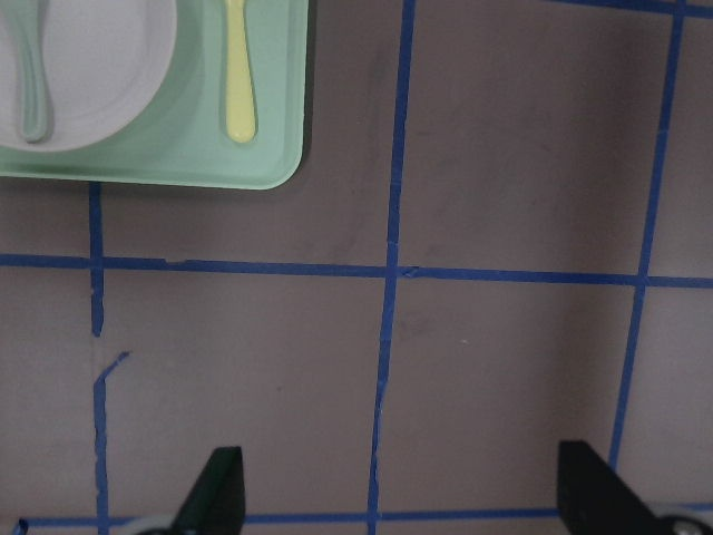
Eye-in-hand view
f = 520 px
Input: Checking alignment with the plate @ 107,49: does the arm go left or right?
Output: left
Input: how far is the plate @ 107,49 off the gripper line vertically in the hand cam
Roughly is fine.
Output: up 200 millimetres
Input: Would the plate @ 107,49 remain out ahead of the end effector after it moves 130 millimetres forward? True or false?
Output: true
